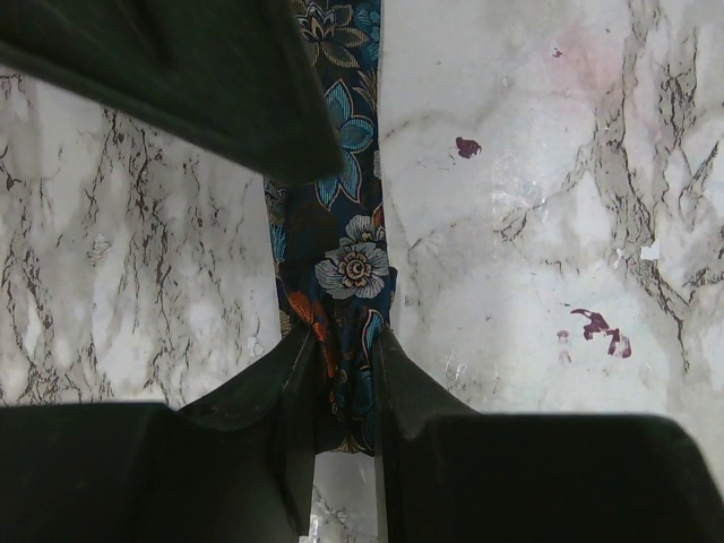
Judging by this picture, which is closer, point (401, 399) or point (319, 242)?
point (401, 399)

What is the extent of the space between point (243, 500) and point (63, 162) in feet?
0.530

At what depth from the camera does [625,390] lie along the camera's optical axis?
0.157m

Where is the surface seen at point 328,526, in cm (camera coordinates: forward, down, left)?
(15.6, 8.8, 1.3)

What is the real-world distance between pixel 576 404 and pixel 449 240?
74 mm

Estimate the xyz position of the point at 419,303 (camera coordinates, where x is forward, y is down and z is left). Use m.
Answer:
(0.160, 0.010, -0.019)

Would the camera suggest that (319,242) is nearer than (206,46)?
No

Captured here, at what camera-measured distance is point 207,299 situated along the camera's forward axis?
161 millimetres

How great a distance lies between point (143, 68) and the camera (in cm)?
7.3

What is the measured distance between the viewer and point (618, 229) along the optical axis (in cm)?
16.0

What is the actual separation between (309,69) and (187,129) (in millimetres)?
25

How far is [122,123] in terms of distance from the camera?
16.5 cm

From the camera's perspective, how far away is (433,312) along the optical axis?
0.523 ft

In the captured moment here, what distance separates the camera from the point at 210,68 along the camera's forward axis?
2.98 inches

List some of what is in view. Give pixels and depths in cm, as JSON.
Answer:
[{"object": "fabric", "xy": [353, 260], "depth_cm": 14.3}]

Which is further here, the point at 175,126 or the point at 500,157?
the point at 500,157

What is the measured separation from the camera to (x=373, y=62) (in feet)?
0.515

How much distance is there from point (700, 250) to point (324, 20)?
159 millimetres
